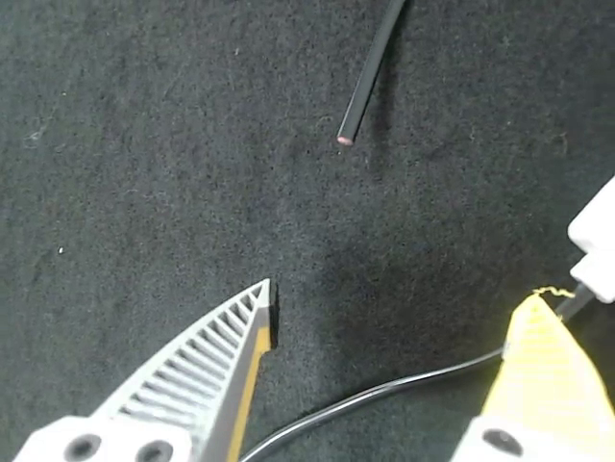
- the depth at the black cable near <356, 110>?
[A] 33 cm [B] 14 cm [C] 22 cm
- B
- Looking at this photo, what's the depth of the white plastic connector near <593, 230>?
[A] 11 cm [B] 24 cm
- A
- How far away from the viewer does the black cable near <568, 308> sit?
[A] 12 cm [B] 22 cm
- A
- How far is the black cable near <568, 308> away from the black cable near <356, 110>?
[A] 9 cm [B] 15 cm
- A
